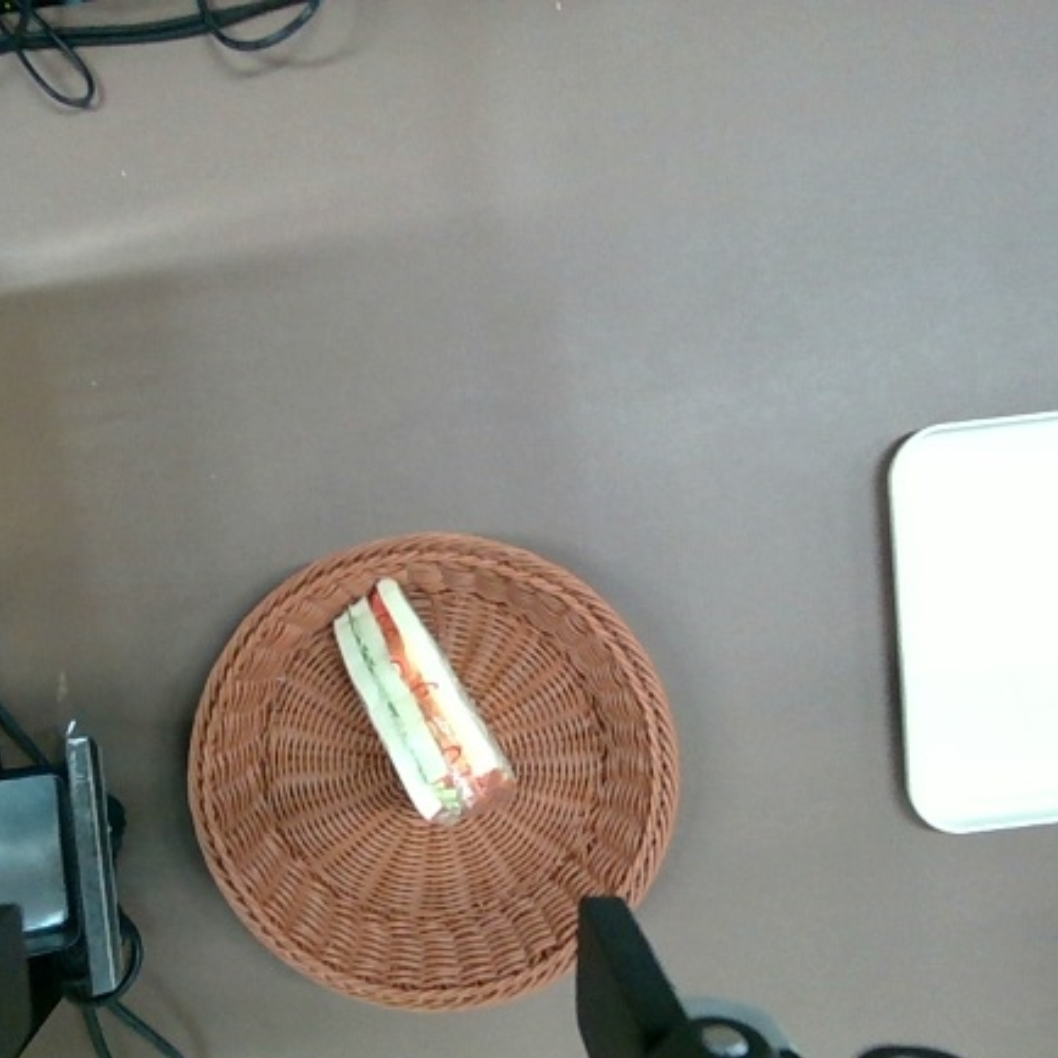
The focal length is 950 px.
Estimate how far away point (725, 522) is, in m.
0.604
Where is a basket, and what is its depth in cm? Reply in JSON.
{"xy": [301, 854], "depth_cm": 61.8}
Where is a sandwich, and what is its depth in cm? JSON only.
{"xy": [420, 698], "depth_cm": 51.7}
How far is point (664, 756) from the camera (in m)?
0.566
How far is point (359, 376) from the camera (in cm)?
59.7
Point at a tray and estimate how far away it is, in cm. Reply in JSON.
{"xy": [1054, 613], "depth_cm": 60.5}
